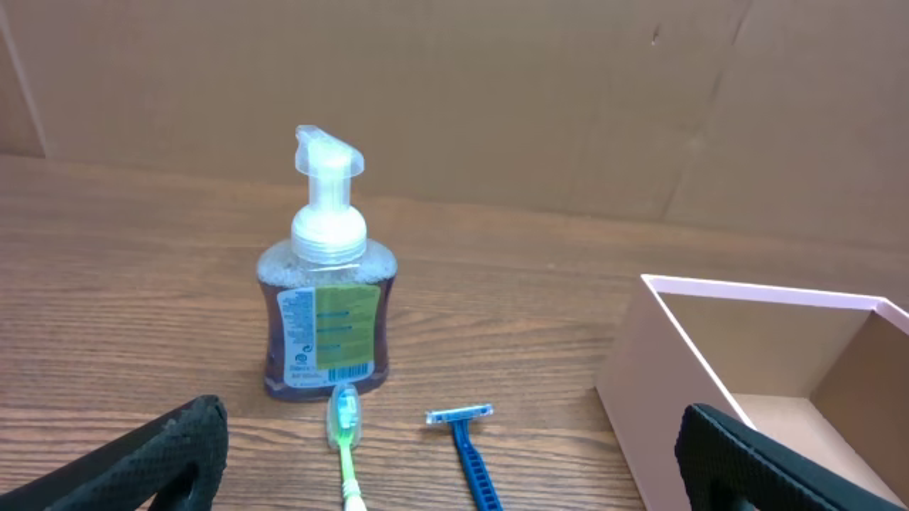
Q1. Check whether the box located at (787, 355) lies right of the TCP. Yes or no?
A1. yes

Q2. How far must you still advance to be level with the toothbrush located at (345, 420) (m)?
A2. 0.133 m

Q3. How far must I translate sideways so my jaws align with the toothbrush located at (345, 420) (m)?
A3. left: 0.066 m

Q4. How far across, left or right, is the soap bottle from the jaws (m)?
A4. left: 0.072 m

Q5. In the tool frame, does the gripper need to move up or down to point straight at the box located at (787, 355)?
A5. down

